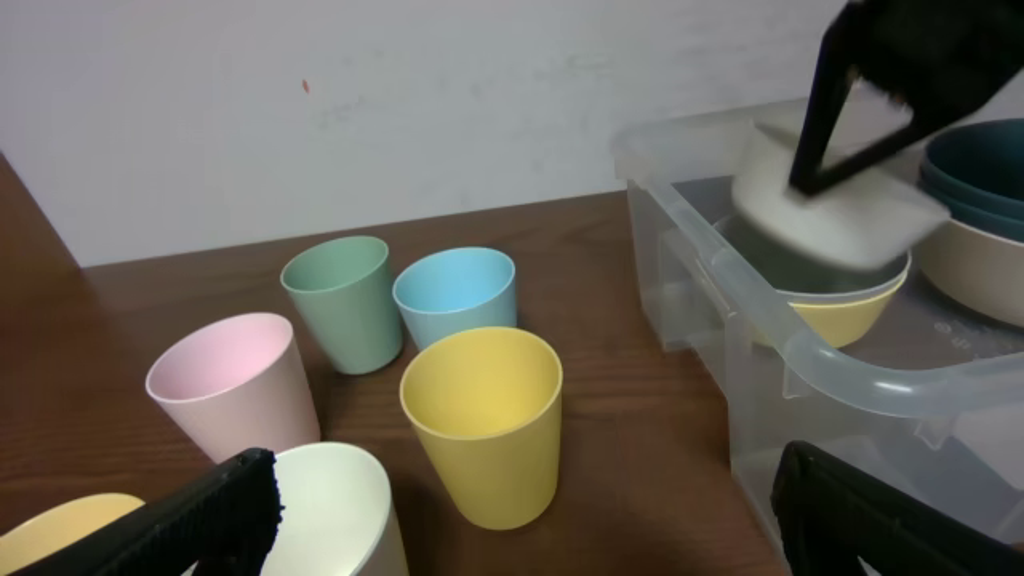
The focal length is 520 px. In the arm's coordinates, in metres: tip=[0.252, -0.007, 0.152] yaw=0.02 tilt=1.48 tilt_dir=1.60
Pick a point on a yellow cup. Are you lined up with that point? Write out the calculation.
Yellow cup: at (482, 383)
Going straight down, the gripper lands: below the picture
Error right in the picture: about -0.031 m
Error up in the picture: about 0.152 m
Picture right, in the arm's axes = (cos(yaw), sin(yaw)) = (cos(0.02), sin(0.02)) = (1.000, 0.020)
Picture up, in the arm's axes = (-sin(yaw), cos(yaw)) = (-0.020, 1.000)
Move = error right * picture right + error up * picture up = -0.031 * (1.000, 0.020) + 0.152 * (-0.020, 1.000) = (-0.034, 0.151) m
Goal = tip + move = (0.252, -0.007) + (-0.034, 0.151) = (0.218, 0.144) m
Length of the move = sqrt((-0.034)^2 + 0.151^2) = 0.155 m
Lined up (within 0.02 m)? 0.155 >= 0.02, so no
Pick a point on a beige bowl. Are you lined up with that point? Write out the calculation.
Beige bowl: at (972, 261)
Going straight down, the gripper lands: below the picture
Error right in the picture: about 0.261 m
Error up in the picture: about 0.206 m
Picture right, in the arm's axes = (cos(yaw), sin(yaw)) = (cos(0.02), sin(0.02)) = (1.000, 0.020)
Picture up, in the arm's axes = (-sin(yaw), cos(yaw)) = (-0.020, 1.000)
Move = error right * picture right + error up * picture up = 0.261 * (1.000, 0.020) + 0.206 * (-0.020, 1.000) = (0.257, 0.211) m
Goal = tip + move = (0.252, -0.007) + (0.257, 0.211) = (0.509, 0.204) m
Length of the move = sqrt(0.257^2 + 0.211^2) = 0.333 m
Lined up (within 0.02 m)? 0.333 >= 0.02, so no
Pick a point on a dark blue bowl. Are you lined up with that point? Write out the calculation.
Dark blue bowl: at (972, 165)
Going straight down, the gripper lands: below the picture
Error right in the picture: about 0.311 m
Error up in the picture: about 0.287 m
Picture right, in the arm's axes = (cos(yaw), sin(yaw)) = (cos(0.02), sin(0.02)) = (1.000, 0.020)
Picture up, in the arm's axes = (-sin(yaw), cos(yaw)) = (-0.020, 1.000)
Move = error right * picture right + error up * picture up = 0.311 * (1.000, 0.020) + 0.287 * (-0.020, 1.000) = (0.305, 0.293) m
Goal = tip + move = (0.252, -0.007) + (0.305, 0.293) = (0.557, 0.286) m
Length of the move = sqrt(0.305^2 + 0.293^2) = 0.423 m
Lined up (within 0.02 m)? 0.423 >= 0.02, so no
